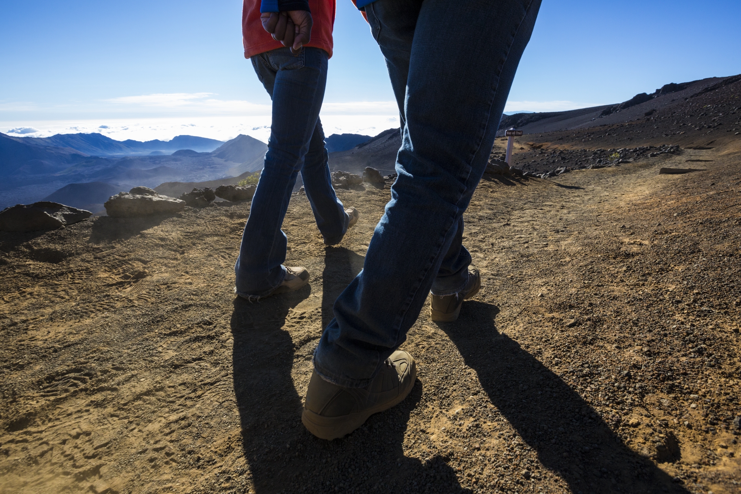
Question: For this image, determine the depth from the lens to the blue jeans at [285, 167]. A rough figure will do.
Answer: approx. 52 in

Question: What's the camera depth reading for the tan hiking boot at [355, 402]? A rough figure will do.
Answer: approx. 34 in

